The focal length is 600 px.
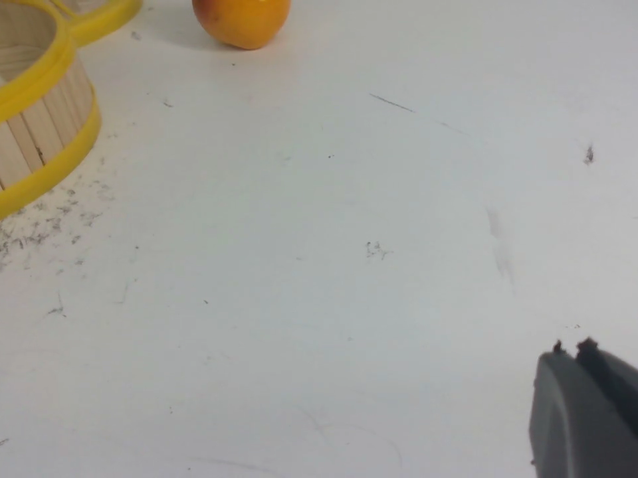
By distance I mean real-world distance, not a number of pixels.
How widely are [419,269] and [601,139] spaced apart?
16.5cm

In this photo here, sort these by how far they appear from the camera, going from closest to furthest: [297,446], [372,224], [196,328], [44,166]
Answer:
[297,446] < [196,328] < [372,224] < [44,166]

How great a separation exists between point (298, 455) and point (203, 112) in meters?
0.28

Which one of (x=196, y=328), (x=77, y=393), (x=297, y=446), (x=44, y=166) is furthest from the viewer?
(x=44, y=166)

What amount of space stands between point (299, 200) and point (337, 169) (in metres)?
0.04

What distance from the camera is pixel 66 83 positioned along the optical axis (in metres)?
0.38

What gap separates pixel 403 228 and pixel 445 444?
0.13m

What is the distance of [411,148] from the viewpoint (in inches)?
15.16

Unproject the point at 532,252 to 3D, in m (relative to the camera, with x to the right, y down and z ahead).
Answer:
(0.109, 0.007, 0.306)

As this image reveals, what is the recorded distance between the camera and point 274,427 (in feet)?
0.80

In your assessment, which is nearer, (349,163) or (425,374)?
(425,374)

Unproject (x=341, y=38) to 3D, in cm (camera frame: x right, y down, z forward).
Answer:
(1.9, -16.9, 51.2)

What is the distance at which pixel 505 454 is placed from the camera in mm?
227

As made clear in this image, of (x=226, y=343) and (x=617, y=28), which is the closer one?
(x=226, y=343)

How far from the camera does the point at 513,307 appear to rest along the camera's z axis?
281 mm

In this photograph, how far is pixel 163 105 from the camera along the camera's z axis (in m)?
0.45

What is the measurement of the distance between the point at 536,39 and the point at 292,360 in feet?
1.16

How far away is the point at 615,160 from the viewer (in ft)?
1.18

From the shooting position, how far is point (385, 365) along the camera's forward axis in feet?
0.86

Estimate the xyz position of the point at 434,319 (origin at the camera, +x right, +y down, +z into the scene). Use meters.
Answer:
(0.054, 0.038, 0.279)

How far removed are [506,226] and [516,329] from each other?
72 millimetres

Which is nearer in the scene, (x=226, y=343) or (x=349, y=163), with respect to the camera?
(x=226, y=343)

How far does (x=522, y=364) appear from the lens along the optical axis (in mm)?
256
